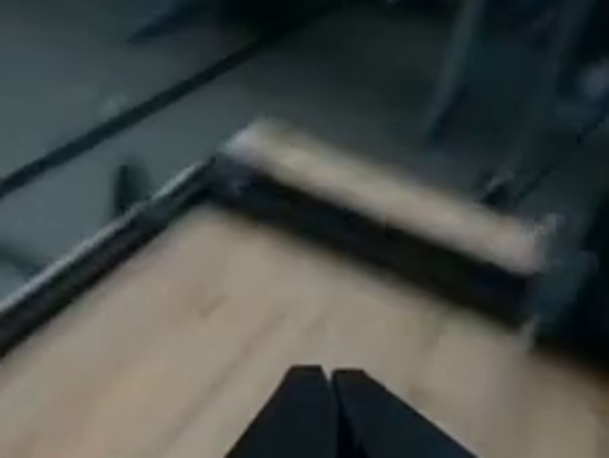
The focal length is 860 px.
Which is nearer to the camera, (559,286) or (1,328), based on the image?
(1,328)

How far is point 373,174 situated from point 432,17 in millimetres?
3448

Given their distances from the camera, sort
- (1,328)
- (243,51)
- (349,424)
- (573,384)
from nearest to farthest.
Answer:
1. (349,424)
2. (1,328)
3. (573,384)
4. (243,51)

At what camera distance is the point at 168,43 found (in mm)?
3538

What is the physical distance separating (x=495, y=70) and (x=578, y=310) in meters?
3.06

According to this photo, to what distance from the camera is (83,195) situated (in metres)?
2.42

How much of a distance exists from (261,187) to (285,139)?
13.5cm

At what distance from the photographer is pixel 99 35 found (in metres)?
3.48

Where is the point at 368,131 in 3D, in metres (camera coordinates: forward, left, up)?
(3.157, -0.227, 0.348)

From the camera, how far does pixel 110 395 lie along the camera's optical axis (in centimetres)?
56.4

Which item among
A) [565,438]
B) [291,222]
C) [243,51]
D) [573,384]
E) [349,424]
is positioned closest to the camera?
[349,424]

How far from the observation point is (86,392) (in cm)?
56.2

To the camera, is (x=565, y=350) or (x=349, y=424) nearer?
(x=349, y=424)

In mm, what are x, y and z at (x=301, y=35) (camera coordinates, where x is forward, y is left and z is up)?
(3892, 17, 856)

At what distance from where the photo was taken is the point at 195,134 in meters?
2.88

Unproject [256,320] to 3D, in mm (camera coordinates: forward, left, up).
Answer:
(670, 38, -72)

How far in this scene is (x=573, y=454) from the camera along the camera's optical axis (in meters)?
0.61

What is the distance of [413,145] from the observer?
10.304 ft

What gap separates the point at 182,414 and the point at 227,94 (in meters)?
2.72

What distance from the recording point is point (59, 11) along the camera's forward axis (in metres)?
3.63

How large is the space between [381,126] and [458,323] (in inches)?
100.30

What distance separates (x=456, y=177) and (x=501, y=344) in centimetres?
230.6

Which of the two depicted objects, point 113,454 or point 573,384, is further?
point 573,384
